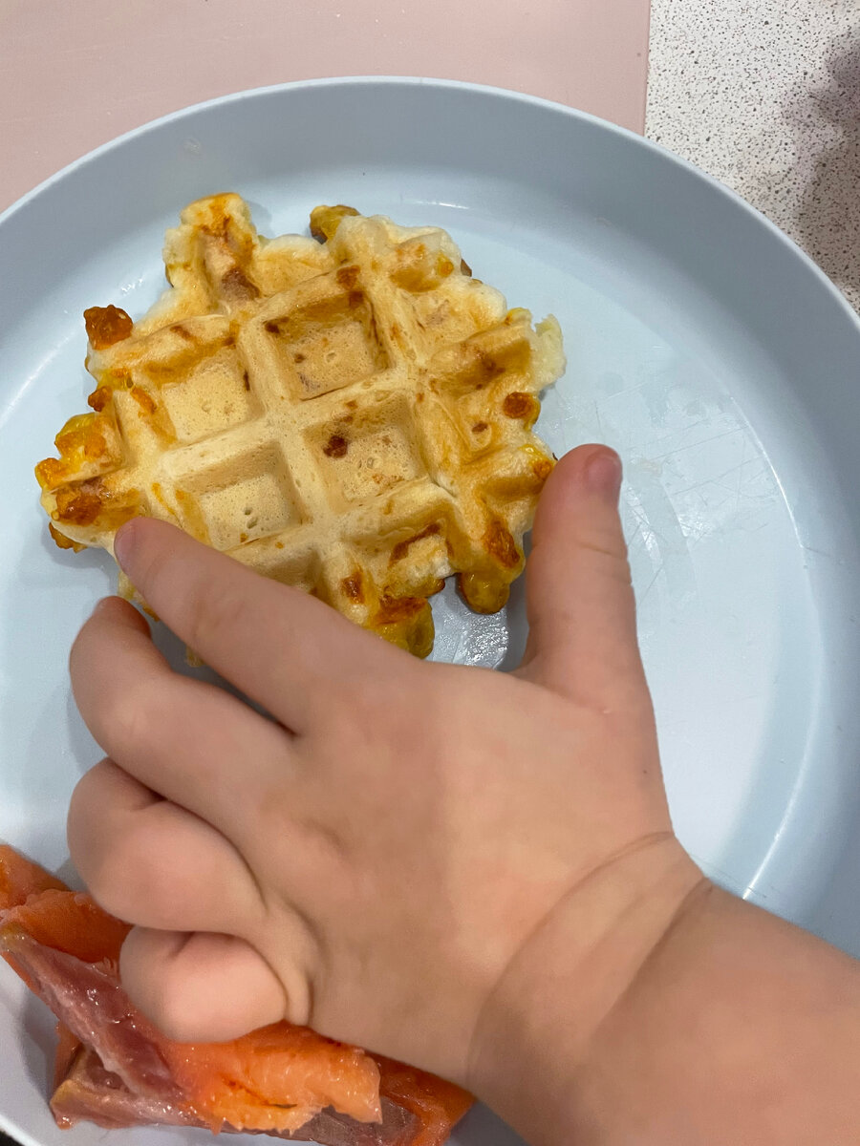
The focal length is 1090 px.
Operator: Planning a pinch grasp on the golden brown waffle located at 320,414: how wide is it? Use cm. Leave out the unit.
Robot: 8.3
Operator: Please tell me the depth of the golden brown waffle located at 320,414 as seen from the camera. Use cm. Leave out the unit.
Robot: 19.1
